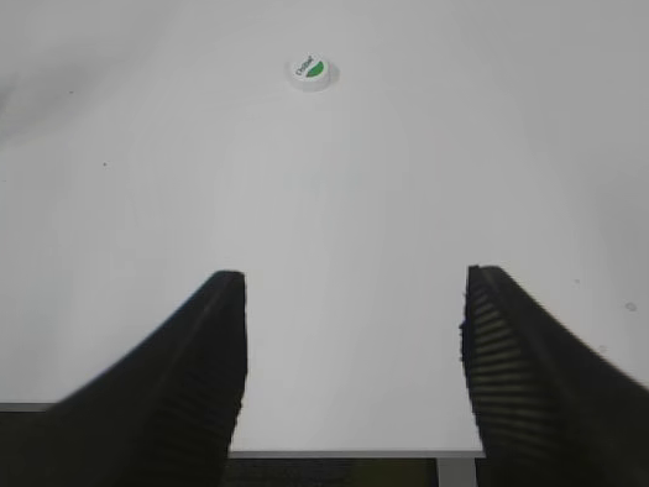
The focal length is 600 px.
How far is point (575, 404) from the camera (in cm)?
7.4
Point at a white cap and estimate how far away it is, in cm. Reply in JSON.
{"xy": [308, 73], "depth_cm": 47.1}
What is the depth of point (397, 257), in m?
0.393
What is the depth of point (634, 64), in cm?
51.4
